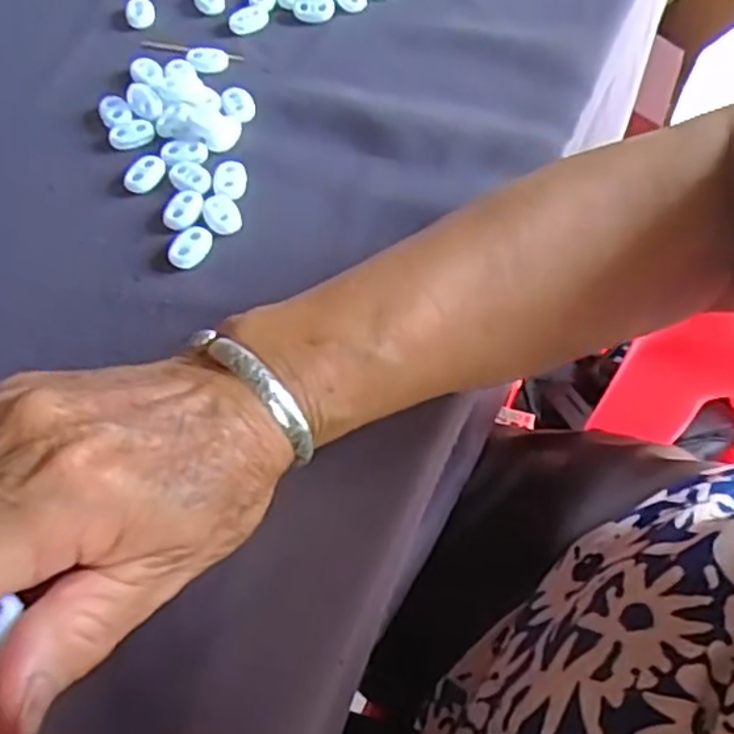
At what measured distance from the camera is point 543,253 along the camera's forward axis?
0.28m

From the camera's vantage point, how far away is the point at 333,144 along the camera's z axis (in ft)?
1.28

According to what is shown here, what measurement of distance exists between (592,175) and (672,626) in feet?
0.53

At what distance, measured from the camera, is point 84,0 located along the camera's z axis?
470 millimetres

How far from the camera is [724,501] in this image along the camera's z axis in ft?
1.02

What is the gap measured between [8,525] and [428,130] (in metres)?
0.28

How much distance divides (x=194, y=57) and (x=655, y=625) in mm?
356

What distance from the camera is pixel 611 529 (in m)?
0.33

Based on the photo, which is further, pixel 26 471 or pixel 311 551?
pixel 311 551

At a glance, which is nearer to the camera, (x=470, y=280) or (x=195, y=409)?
(x=195, y=409)

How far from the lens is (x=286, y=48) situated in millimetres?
436

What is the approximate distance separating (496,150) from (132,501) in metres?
0.26

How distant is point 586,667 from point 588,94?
291 millimetres

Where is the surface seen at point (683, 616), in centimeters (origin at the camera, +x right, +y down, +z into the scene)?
(10.2, 8.0, 24.9)

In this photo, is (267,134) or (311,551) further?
(267,134)

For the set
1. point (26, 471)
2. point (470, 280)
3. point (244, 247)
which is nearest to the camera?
point (26, 471)

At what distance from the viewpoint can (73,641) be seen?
184 millimetres

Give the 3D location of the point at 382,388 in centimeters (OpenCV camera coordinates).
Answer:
(0.5, 0.7, 26.3)

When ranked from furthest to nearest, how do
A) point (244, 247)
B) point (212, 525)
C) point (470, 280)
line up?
1. point (244, 247)
2. point (470, 280)
3. point (212, 525)

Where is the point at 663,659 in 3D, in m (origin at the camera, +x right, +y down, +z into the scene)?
(0.091, 0.090, 0.239)

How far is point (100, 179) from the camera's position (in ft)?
1.26

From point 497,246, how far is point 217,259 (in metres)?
0.14

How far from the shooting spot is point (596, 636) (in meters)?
0.26
